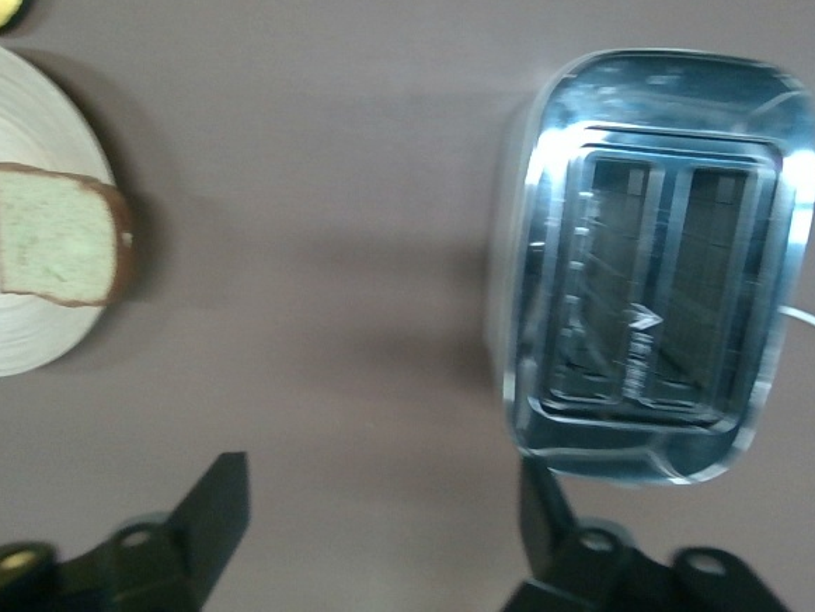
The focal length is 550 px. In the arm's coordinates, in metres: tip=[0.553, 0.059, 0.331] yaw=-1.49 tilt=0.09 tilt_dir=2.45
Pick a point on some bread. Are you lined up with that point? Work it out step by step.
Bread: pixel (61, 222)
Where the gripper would land: (432, 276)
Error right in the image: about -0.309 m
Error up in the image: about 0.054 m
Image right, in the arm's axes = (cos(yaw), sin(yaw)) = (cos(-1.49), sin(-1.49)) = (0.081, -0.997)
Image up, in the arm's axes = (-sin(yaw), cos(yaw)) = (0.997, 0.081)
Move = error right * image right + error up * image up = -0.309 * (0.081, -0.997) + 0.054 * (0.997, 0.081) = (0.029, 0.312) m
Goal = tip + move = (0.553, 0.059) + (0.029, 0.312) = (0.582, 0.371) m
Length of the move = sqrt(0.029^2 + 0.312^2) = 0.313 m
Lined up (within 0.02 m)? 0.313 >= 0.02, so no
